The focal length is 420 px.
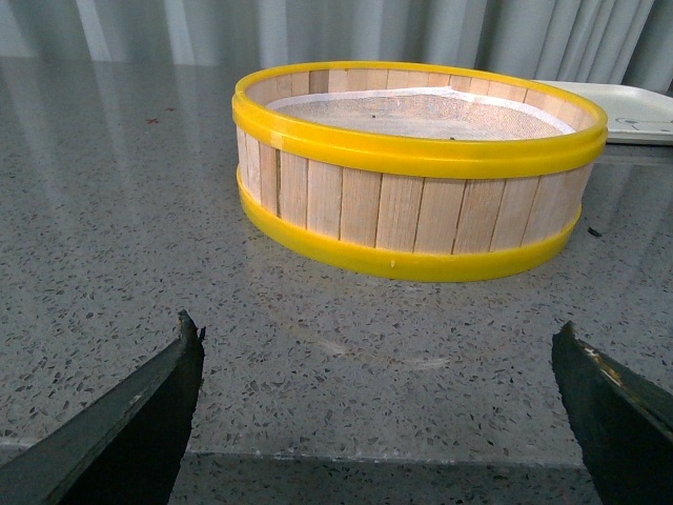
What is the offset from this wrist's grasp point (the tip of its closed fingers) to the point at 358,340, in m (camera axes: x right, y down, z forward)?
(0.000, 0.010, 0.062)

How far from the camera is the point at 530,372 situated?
15.4cm

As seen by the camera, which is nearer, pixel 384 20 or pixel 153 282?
pixel 153 282

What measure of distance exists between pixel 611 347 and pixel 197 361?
16.0 cm

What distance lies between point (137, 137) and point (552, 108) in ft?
1.10

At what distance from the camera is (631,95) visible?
627 millimetres

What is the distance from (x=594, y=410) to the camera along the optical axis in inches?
3.35

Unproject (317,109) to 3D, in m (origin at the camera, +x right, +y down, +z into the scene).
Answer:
(-0.015, -0.120, 0.337)

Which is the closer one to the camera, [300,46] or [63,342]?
[63,342]

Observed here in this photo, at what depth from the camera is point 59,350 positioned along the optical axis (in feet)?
0.50

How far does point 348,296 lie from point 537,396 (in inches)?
3.29

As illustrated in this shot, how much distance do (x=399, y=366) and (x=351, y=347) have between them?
19 millimetres

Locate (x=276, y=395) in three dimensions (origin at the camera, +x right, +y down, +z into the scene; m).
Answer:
(-0.020, 0.046, 0.141)

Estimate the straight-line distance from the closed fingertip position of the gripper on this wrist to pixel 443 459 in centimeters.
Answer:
5.0

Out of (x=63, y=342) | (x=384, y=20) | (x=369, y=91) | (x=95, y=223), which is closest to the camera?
(x=63, y=342)

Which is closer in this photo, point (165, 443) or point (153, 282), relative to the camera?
point (165, 443)

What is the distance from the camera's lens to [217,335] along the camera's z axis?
0.16 metres

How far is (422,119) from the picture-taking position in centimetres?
34.3

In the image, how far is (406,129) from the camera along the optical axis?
12.45 inches

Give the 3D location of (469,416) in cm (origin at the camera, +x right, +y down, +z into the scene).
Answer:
(4.4, 5.2, 13.7)

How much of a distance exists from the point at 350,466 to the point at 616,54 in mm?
817

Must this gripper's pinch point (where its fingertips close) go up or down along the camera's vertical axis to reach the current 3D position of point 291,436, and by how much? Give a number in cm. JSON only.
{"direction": "down", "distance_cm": 3.3}

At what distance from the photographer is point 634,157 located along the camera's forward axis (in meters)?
0.39

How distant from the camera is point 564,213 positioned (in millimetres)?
208

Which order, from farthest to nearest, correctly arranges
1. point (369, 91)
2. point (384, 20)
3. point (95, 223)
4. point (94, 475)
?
point (384, 20)
point (369, 91)
point (95, 223)
point (94, 475)

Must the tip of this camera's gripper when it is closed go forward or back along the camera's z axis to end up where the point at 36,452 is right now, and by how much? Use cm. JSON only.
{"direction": "back", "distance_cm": 3.9}

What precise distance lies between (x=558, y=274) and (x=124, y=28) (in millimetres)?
769
